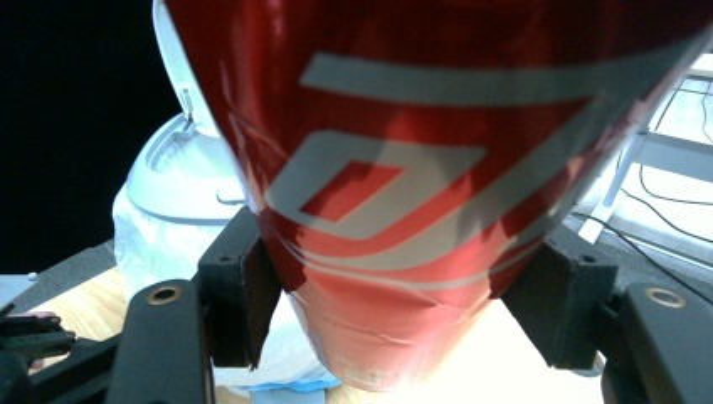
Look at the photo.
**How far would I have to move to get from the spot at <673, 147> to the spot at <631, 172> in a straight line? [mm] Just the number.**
566

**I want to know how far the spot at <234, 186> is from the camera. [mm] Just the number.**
232

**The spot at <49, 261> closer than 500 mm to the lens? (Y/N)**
N.

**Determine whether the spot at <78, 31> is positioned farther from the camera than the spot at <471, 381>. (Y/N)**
Y.

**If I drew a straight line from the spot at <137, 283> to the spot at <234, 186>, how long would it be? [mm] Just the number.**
96

